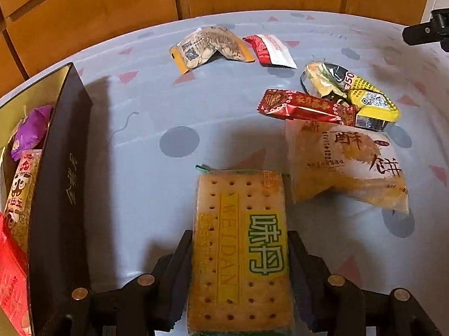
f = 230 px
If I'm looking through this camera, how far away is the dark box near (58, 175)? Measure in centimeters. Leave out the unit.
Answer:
11.0
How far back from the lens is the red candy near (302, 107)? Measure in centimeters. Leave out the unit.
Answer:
17.4
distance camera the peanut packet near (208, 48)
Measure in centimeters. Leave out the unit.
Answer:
22.2
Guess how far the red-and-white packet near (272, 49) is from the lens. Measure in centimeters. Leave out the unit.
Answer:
23.6
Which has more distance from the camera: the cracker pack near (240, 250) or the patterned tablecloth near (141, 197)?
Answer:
patterned tablecloth
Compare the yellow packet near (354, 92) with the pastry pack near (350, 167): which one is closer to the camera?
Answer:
pastry pack
